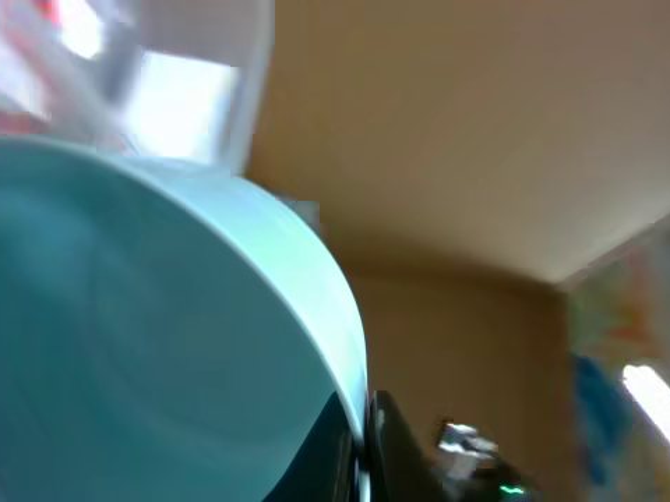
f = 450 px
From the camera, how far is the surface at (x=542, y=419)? 107.7 centimetres.
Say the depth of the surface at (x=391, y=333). 115.2 centimetres.
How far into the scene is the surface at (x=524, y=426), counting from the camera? 106.5 centimetres.
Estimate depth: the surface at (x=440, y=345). 112.6 centimetres.
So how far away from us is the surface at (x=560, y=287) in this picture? 111.9 centimetres.
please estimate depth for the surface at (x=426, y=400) 109.0 centimetres.
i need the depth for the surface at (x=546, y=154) 66.8 centimetres.
